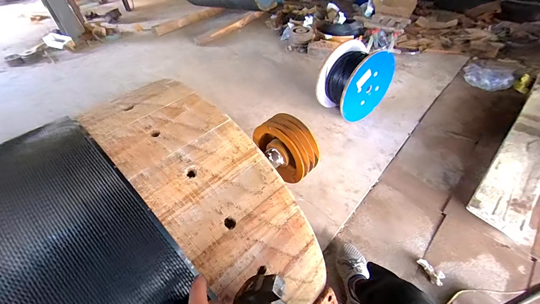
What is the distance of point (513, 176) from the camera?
3.605ft

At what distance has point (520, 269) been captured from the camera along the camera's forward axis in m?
0.925

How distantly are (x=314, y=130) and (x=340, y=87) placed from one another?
27.9 centimetres

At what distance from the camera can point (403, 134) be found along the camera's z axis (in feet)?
4.836

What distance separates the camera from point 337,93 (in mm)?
1490

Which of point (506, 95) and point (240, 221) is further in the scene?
point (506, 95)

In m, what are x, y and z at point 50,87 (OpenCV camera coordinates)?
(-1.711, -0.501, 2.000)

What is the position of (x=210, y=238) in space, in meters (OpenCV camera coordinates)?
(-0.081, 0.118, 0.349)

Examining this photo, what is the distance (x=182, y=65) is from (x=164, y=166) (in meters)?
1.842

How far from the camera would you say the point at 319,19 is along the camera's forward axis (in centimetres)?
252.8

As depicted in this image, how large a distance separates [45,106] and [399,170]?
7.741ft

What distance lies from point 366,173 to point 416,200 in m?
0.243

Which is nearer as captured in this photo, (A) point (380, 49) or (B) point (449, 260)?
(B) point (449, 260)

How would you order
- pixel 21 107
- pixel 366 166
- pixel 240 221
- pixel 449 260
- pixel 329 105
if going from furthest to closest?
pixel 21 107, pixel 329 105, pixel 366 166, pixel 449 260, pixel 240 221

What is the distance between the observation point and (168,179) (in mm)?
359

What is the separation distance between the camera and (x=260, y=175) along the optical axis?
1.342ft

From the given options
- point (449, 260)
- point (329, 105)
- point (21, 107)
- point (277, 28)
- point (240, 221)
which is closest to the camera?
point (240, 221)

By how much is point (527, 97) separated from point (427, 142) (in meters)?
0.814

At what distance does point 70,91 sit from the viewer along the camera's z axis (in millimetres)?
1962

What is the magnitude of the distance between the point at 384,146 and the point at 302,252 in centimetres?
120.3

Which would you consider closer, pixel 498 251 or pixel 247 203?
pixel 247 203

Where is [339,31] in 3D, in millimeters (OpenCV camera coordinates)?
(647, -1123, 2410)

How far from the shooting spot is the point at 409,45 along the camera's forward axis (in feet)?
7.588
